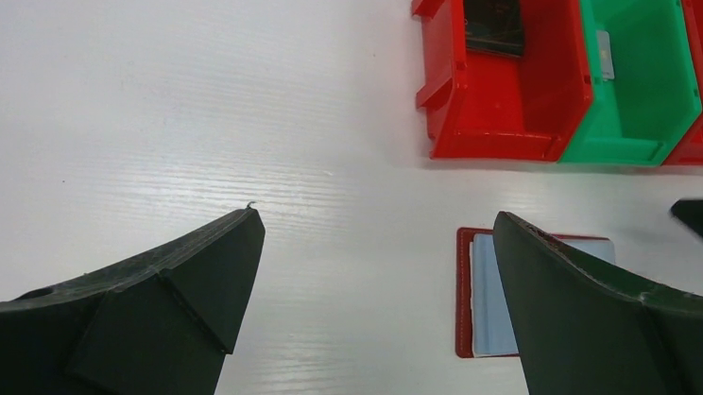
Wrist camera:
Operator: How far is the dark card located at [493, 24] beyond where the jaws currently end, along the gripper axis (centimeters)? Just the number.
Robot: 26.5
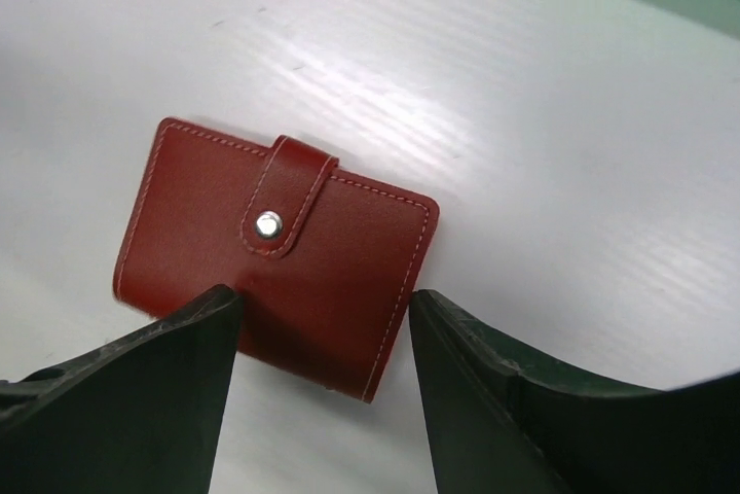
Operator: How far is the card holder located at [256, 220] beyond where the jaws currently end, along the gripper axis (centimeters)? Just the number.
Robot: 1.8
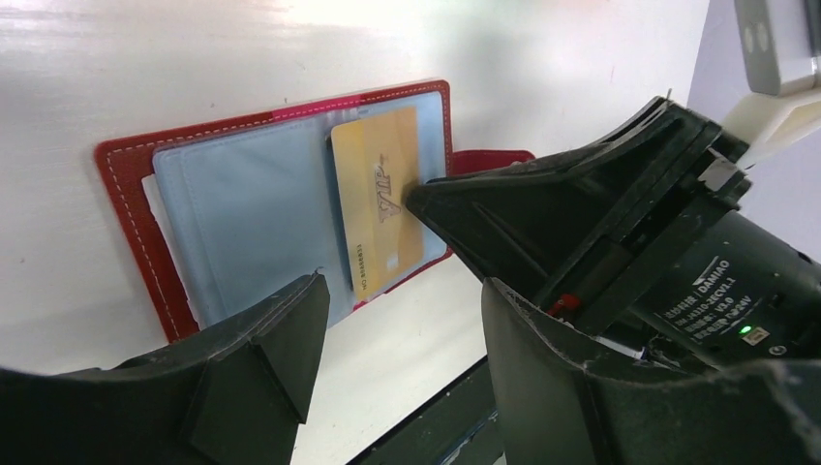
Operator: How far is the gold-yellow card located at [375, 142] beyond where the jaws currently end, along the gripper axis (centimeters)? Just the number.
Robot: 7.2
